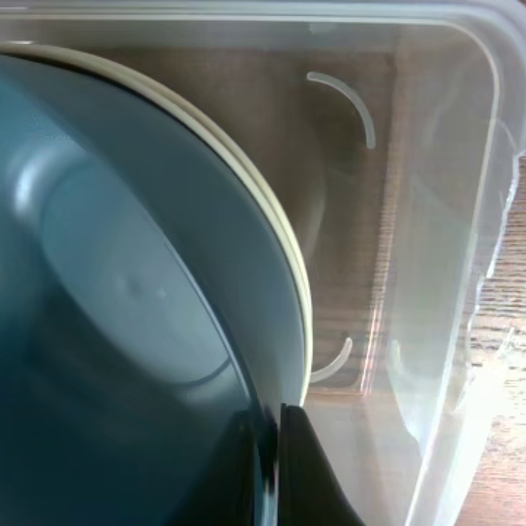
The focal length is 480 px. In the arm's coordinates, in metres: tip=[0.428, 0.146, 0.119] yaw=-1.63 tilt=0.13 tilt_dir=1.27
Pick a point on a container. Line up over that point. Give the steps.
Container: pixel (382, 101)
Spot straight below the gripper: (289, 229)
Offset right in the picture ≈ 0.035 m
Offset up in the picture ≈ 0.055 m
Picture right, in the arm's axes = (cos(yaw), sin(yaw)) = (cos(-1.63), sin(-1.63)) = (-0.059, -0.998)
Picture up, in the arm's axes = (-sin(yaw), cos(yaw)) = (0.998, -0.059)
Move = offset right × picture right + offset up × picture up = 0.035 × (-0.059, -0.998) + 0.055 × (0.998, -0.059) = (0.053, -0.038) m
New position = tip + move = (0.428, 0.146) + (0.053, -0.038) = (0.481, 0.108) m
Length of the move = √(0.053² + (-0.038)²) = 0.065 m
Lined up to begin with (within 0.02 m)? 0.065 ≥ 0.02, so no
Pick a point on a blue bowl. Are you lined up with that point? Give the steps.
Blue bowl: pixel (44, 276)
Spot straight below the gripper: (289, 229)
Offset right in the picture ≈ -0.107 m
Offset up in the picture ≈ -0.019 m
Picture right, in the arm's axes = (cos(yaw), sin(yaw)) = (cos(-1.63), sin(-1.63)) = (-0.059, -0.998)
Picture up, in the arm's axes = (-sin(yaw), cos(yaw)) = (0.998, -0.059)
Move = offset right × picture right + offset up × picture up = -0.107 × (-0.059, -0.998) + (-0.019) × (0.998, -0.059) = (-0.013, 0.108) m
New position = tip + move = (0.428, 0.146) + (-0.013, 0.108) = (0.415, 0.254) m
Length of the move = √((-0.013)² + 0.108²) = 0.109 m
Lined up (within 0.02 m)? 0.109 ≥ 0.02, so no
